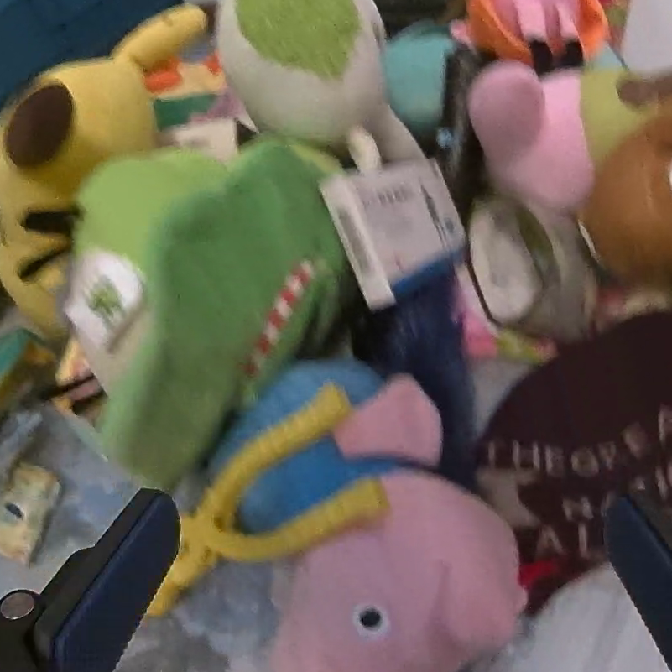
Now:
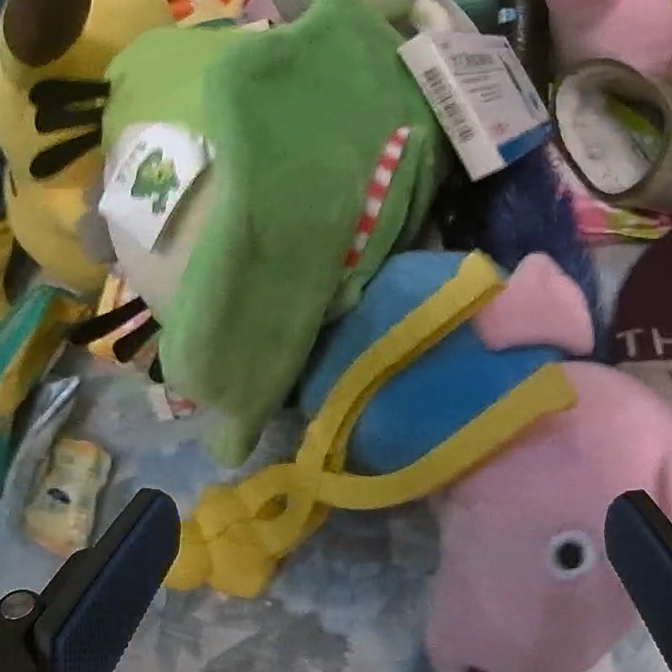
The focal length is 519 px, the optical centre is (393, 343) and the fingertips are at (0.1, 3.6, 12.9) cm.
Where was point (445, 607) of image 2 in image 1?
[286, 646]
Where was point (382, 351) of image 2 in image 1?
[260, 446]
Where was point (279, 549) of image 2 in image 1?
[181, 581]
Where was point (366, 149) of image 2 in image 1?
[269, 288]
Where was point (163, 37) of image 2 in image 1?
[127, 168]
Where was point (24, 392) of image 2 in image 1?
out of view
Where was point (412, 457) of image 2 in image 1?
[274, 528]
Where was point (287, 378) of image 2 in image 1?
[195, 454]
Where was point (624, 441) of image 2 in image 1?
[415, 544]
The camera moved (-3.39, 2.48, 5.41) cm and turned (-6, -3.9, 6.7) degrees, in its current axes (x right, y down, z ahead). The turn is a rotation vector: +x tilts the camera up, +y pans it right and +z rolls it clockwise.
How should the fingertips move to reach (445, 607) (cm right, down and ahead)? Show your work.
In image 1: (286, 646)
Lens distortion: too large to triangulate
Depth ≈ 13.9 cm
Right of the camera ≈ 1.6 cm
Down from the camera ≈ 7.8 cm
Offset = (right, down, depth) - fingertips = (1.6, 7.8, 13.9) - (0.1, 3.6, 12.9) = (1.5, 4.2, 1.0) cm
Would closing now pinch that exact spot? no
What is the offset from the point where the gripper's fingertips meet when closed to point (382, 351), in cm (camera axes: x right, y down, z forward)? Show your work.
In image 1: (260, 446)
Lens distortion: small
Without the rotation = (260, 446) rotated by (6, 3.9, -6.7) degrees = (308, 402)
Parallax in x = 308 - 382 = -74 px
Pixels from centre = 308 - 393 = -85 px
Depth = (focal length × move right - pixels from centre × move ahead) / parallax = (519 × (-3.39) - (-85) × 5.41) / (-74) = (-1759.41 - (-459.85)) / (-74) = -1299.56 / (-74) = 17.6 cm
Right of the camera = (x - centre x) × depth / focal length = (382 - 393) × 17.6 / 519 = -0.4 cm
Down from the camera = (y - centre y) × depth / focal length = (351 - 343) × 17.6 / 519 = 0.3 cm
Offset = (right, down, depth) - fingertips = (-0.4, 0.3, 17.6) - (0.1, 3.6, 12.9) = (-0.5, -3.3, 4.7) cm
Would closing now pinch that exact spot? no
